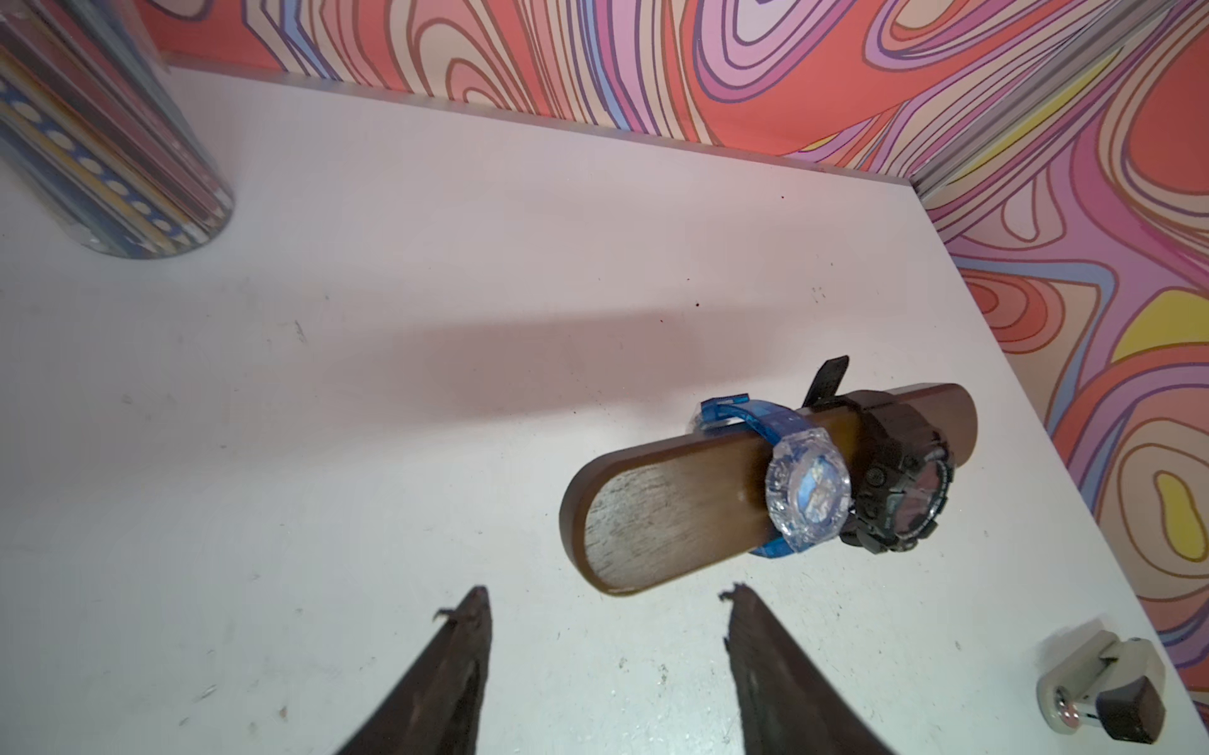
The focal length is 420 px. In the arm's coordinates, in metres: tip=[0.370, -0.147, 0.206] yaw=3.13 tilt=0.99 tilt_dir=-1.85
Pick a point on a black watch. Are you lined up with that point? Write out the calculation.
Black watch: at (902, 489)
Where the gripper would land if lowered straight down: (488, 603)
Error right in the picture ≈ 0.148 m
Error up in the picture ≈ 0.042 m
Picture right, in the arm's axes = (cos(yaw), sin(yaw)) = (cos(3.13), sin(3.13)) = (-1.000, 0.012)
Picture up, in the arm's axes = (-sin(yaw), cos(yaw)) = (-0.012, -1.000)
Move = error right × picture right + error up × picture up = 0.148 × (-1.000, 0.012) + 0.042 × (-0.012, -1.000) = (-0.149, -0.040) m
New position = tip + move = (0.370, -0.147) + (-0.149, -0.040) = (0.221, -0.187) m
Distance to move = √((-0.149)² + (-0.040)²) = 0.154 m
Lined up (within 0.02 m)? 0.154 ≥ 0.02, so no
